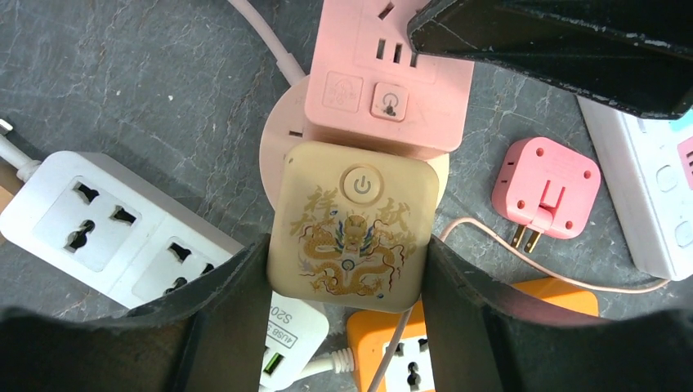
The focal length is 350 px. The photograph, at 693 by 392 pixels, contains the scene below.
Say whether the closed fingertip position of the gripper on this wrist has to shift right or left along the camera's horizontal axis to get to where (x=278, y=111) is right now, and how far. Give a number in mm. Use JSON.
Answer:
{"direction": "left", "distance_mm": 34}

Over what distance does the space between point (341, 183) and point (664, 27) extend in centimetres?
9.2

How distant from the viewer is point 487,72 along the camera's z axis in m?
0.231

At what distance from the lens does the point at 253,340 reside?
10.7cm

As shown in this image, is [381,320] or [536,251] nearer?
[381,320]

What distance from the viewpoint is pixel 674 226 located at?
234 millimetres

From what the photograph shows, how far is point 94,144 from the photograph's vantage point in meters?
0.187

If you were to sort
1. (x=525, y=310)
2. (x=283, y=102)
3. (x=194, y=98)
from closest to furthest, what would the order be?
(x=525, y=310), (x=283, y=102), (x=194, y=98)

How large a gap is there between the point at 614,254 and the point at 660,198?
0.054 m

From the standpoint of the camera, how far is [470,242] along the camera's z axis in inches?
9.34

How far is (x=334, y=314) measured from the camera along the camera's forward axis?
0.221m

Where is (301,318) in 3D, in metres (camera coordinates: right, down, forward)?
(-0.027, 0.064, 0.186)

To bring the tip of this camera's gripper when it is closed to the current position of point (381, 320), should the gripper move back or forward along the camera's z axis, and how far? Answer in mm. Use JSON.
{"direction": "forward", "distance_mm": 57}

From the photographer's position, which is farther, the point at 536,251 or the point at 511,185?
the point at 536,251

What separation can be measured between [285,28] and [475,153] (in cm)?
14.1

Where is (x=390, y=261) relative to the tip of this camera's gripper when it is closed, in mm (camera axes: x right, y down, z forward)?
(15, 4, -25)

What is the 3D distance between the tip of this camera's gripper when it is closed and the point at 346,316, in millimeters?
93

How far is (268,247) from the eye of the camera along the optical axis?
0.128m

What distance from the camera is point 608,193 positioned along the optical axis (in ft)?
0.845

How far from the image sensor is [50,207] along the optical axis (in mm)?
159

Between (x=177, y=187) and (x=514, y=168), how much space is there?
0.667 ft

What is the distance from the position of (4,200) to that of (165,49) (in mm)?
105

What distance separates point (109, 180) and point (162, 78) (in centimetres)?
6.4

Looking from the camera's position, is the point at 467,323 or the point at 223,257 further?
the point at 223,257

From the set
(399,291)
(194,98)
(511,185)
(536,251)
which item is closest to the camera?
(399,291)

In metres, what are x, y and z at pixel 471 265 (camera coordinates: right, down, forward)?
(0.036, 0.021, 0.106)

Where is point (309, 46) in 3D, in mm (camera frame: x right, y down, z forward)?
(-25, -89, 207)
